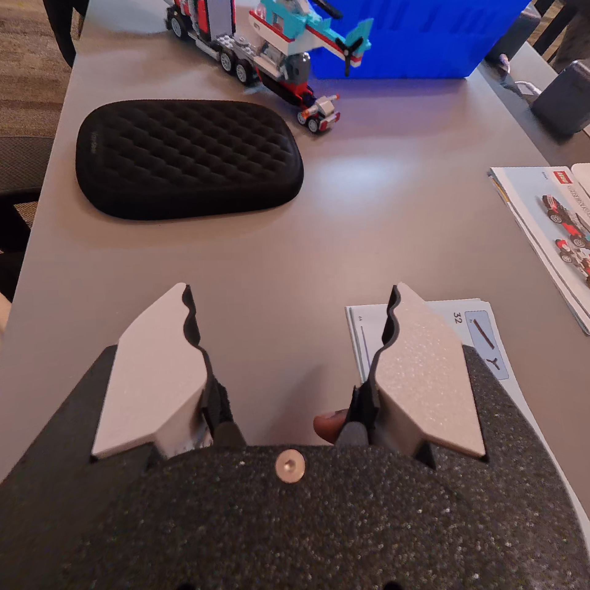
**Question:** What's the straight distance from the surface at (x=185, y=436) over to the surface at (x=58, y=360)?
(A) 14.3 centimeters (B) 24.9 centimeters (C) 75.8 centimeters (D) 43.5 centimeters
**Answer:** A

**Question:** Any idea how far the surface at (x=219, y=345) is from the surface at (x=405, y=250)?
(A) 36.5 centimeters (B) 18.4 centimeters (C) 72.8 centimeters
**Answer:** B

**Question:** Please tell me the depth of the surface at (x=425, y=174) as seen from the camera.
(A) 28.2 centimeters (B) 45.3 centimeters
**Answer:** A

